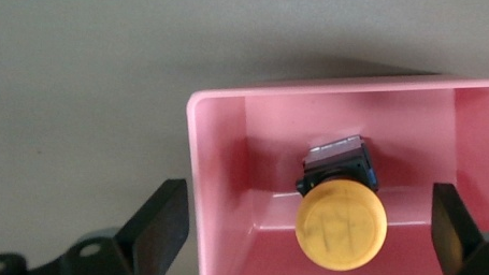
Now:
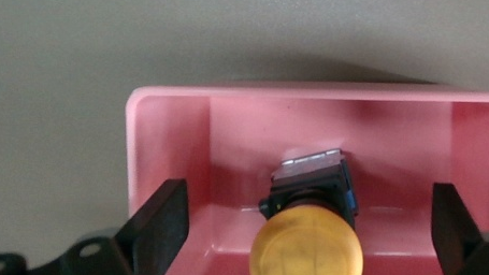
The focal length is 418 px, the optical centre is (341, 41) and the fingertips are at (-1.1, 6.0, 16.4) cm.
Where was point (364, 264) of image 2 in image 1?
[387, 226]
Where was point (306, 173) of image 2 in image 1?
[333, 156]
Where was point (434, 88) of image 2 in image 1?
[437, 78]
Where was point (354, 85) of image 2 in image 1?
[367, 79]
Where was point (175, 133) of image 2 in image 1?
[222, 128]
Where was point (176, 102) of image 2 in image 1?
[222, 102]
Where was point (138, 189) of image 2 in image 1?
[200, 174]
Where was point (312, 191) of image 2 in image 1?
[339, 170]
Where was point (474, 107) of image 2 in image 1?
[472, 92]
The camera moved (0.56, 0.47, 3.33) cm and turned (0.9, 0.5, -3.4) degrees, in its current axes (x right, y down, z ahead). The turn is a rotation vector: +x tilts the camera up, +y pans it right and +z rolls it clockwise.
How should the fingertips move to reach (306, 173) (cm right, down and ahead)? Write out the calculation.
Match in image 1: (333, 156)
Lens distortion: small
With the camera's turn undone = (333, 156) rotated by (-0.9, -0.5, 3.4) degrees = (322, 162)
Shift in x = 322 - 306 = 16 px
Pixels from centre = 322 - 341 = -19 px
Depth = (focal length × move right - pixels from centre × move ahead) / shift = (418 × 0.56 - (-19) × 3.33) / 16 = (234.08 - (-63.27)) / 16 = 297.35 / 16 = 18.6 cm
Right of the camera = (x - centre x) × depth / focal length = (306 - 341) × 18.6 / 418 = -1.6 cm
Down from the camera = (y - centre y) × depth / focal length = (173 - 41) × 18.6 / 418 = 5.9 cm
From the fingertips = (right, down, depth) - fingertips = (-1.6, 5.9, 18.6) - (-1.1, 6.0, 16.4) = (-0.5, -0.1, 2.2) cm
Between the fingers? no
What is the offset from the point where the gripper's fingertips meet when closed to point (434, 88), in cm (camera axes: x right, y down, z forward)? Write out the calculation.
Match in image 1: (437, 78)
Lens distortion: small
With the camera's turn undone = (437, 78) rotated by (-0.9, -0.5, 3.4) degrees = (431, 90)
Shift in x = 431 - 434 = -3 px, too small to triangulate
Depth ≈ 20.9 cm
Right of the camera = (x - centre x) × depth / focal length = (434 - 341) × 20.9 / 418 = 4.6 cm
Down from the camera = (y - centre y) × depth / focal length = (88 - 41) × 20.9 / 418 = 2.4 cm
From the fingertips = (right, down, depth) - fingertips = (4.6, 2.4, 20.9) - (-1.1, 6.0, 16.4) = (5.7, -3.6, 4.5) cm
Between the fingers? no
